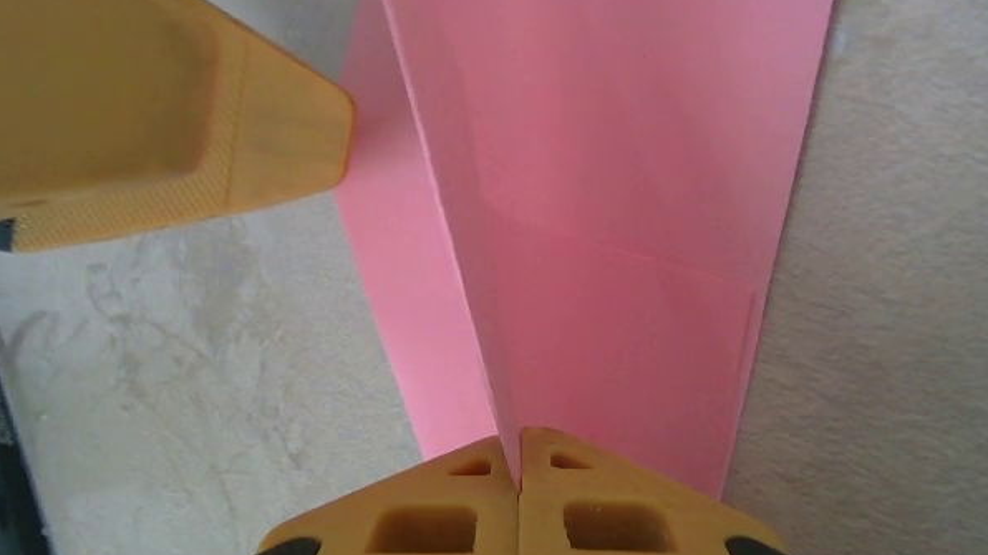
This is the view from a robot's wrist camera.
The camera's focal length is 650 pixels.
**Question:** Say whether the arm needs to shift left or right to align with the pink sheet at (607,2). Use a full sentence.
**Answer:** In the photo, the pink sheet at (607,2) is found to the right of the gripper.

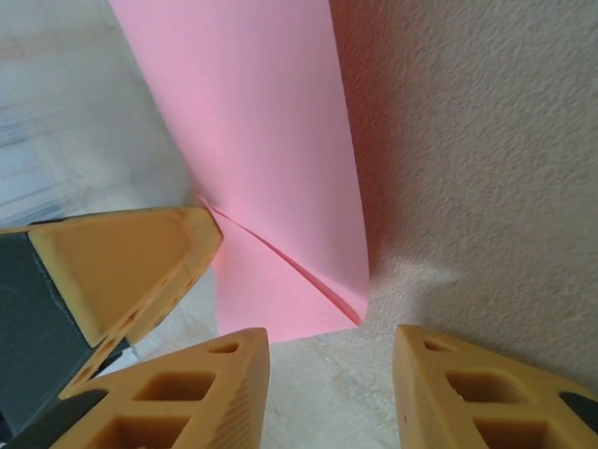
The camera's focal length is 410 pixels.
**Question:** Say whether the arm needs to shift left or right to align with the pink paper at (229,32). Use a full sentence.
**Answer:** In the photo, the pink paper at (229,32) is found to the left of the gripper.

